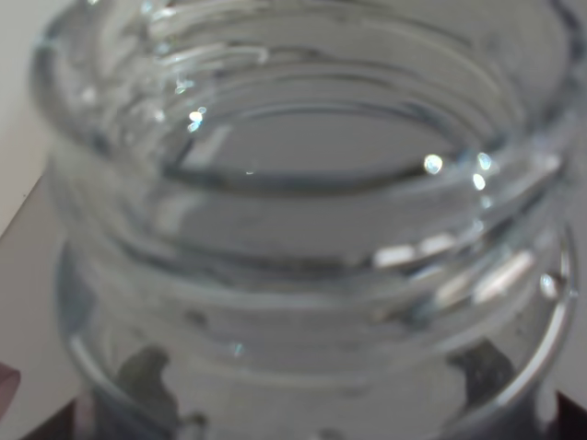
[request] depth from camera for pixel x=5, y=235
Measure in centimeters. Round it. Reply in plain English.
[reply] The z-distance from the camera to pixel x=5, y=235 is 46 cm.
[request] Depth estimate for pixel x=14, y=241, please. Measure in centimeters. Round it. Reply in plain English.
[reply] Pixel x=14, y=241 lies at roughly 46 cm from the camera.
[request] If I'm looking through this camera, how far away is pixel x=8, y=339, in centimeters? Round it. Reply in plain English.
[reply] From where the picture was taken, pixel x=8, y=339 is about 45 cm away.
[request] Can you measure pixel x=44, y=367 to pixel x=14, y=241, in centimeters? Round it. Reply in plain English.
[reply] The Euclidean distance from pixel x=44, y=367 to pixel x=14, y=241 measures 10 cm.
[request] Report the point-to-point distance between pixel x=8, y=339 and pixel x=21, y=227. Measure in centimeters. Round it. Reply in plain English.
[reply] In the real scene, pixel x=8, y=339 and pixel x=21, y=227 are separated by 9 cm, point to point.
[request] Please tell me the depth of pixel x=21, y=227 as seen from the camera. Measure in centimeters. Round it. Reply in plain English.
[reply] The distance from the camera to pixel x=21, y=227 comes out to 47 cm.
